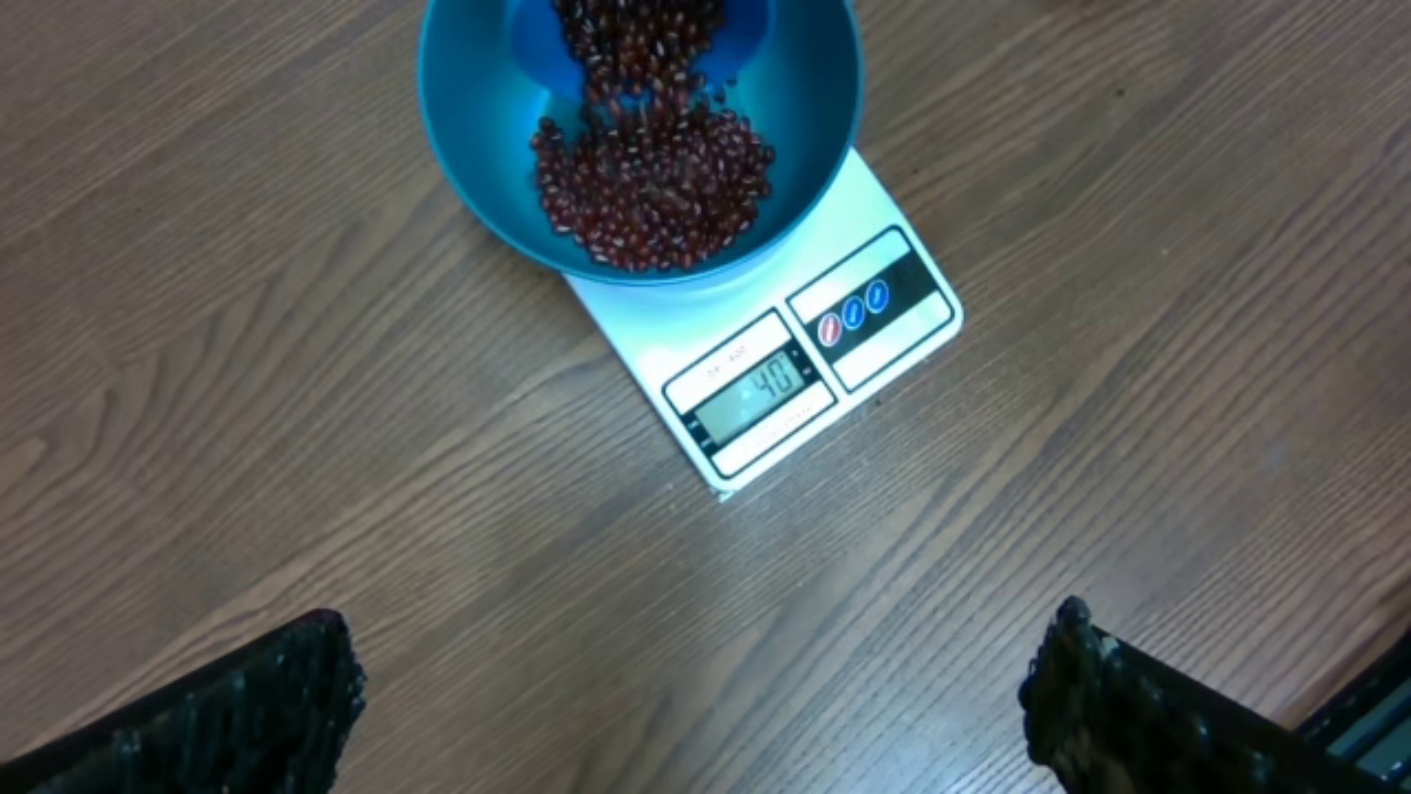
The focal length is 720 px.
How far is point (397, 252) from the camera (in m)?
0.36
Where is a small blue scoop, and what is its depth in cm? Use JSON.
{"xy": [536, 31], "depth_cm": 32.1}
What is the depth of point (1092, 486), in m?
0.37
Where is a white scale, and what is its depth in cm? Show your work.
Location: (761, 349)
Opposite edges: (645, 390), (902, 215)
Span in pixels = √((902 − 645)² + (390 − 215)²) = 311 px
Real span ≈ 15.3 cm
Depth = focal length × real span / span in pixels = 720 × 15.3 / 311 = 35.4 cm
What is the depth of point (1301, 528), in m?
0.37
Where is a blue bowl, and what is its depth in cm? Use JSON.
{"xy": [796, 95], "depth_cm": 32.2}
